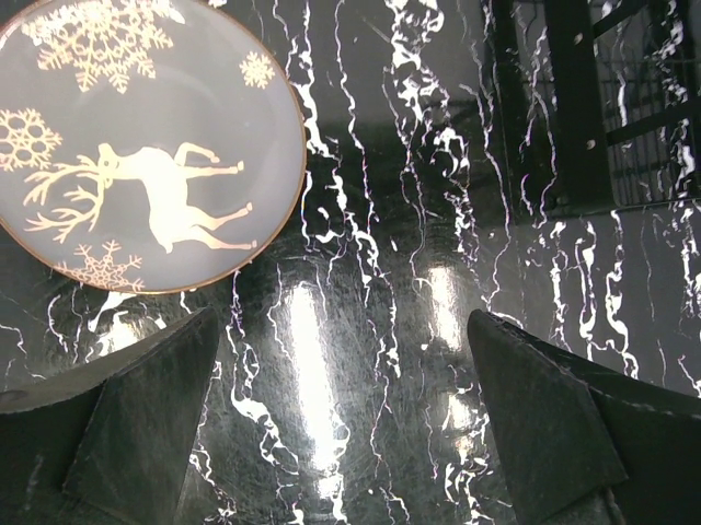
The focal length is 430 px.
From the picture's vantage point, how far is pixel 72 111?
11.32 inches

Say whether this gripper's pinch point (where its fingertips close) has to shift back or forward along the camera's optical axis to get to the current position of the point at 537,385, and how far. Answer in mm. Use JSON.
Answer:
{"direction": "back", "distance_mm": 52}

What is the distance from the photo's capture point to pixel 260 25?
34.8 cm

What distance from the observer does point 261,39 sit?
348 mm

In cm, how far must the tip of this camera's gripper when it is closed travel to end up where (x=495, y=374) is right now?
5.2

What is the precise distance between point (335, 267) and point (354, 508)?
206 millimetres

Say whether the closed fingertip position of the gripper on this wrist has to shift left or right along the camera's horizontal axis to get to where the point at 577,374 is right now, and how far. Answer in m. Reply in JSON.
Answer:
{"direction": "right", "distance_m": 0.049}

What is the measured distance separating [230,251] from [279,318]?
0.237ft

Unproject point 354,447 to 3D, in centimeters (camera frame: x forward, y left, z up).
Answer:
(36.3, -0.2, -15.5)

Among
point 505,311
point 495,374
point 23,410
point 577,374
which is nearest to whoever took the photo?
point 23,410

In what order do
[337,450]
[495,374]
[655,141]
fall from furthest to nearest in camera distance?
[655,141] → [337,450] → [495,374]

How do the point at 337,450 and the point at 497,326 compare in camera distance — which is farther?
the point at 337,450

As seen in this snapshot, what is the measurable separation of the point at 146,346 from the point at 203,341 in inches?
1.07

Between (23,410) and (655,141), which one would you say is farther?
(655,141)

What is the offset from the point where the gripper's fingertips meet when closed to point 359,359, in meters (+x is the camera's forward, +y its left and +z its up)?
(0.218, -0.009, -0.060)

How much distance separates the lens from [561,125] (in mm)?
407

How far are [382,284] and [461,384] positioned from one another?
0.400ft

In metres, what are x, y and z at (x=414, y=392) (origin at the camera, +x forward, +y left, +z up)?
(0.382, -0.056, -0.113)

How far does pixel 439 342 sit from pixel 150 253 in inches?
9.94

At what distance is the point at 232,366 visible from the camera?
1.098 ft

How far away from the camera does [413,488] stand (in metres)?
0.379

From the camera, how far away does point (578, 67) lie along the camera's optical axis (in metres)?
0.381

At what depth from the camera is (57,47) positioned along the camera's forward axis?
28.1cm

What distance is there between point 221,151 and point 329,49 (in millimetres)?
136

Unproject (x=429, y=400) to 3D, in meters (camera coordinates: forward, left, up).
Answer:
(0.386, -0.070, -0.122)

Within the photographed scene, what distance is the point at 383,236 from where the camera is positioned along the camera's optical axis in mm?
376

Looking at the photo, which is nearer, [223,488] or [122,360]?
[122,360]
